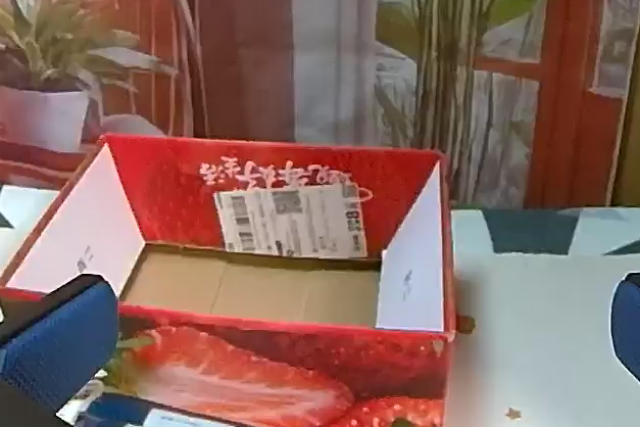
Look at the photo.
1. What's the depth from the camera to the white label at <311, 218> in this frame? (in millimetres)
674
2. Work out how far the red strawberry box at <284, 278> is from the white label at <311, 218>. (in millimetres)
63
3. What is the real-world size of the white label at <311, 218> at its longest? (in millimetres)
129
